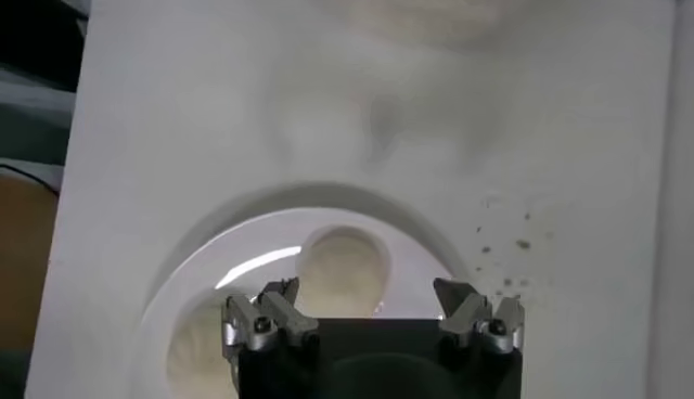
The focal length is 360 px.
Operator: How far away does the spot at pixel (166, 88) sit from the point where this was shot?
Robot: 32.8 centimeters.
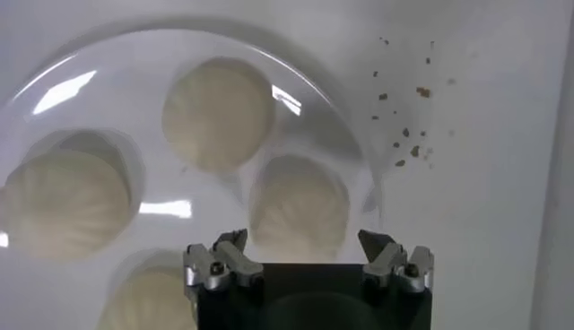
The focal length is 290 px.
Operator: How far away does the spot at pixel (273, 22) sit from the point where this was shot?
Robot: 25.2 centimeters.
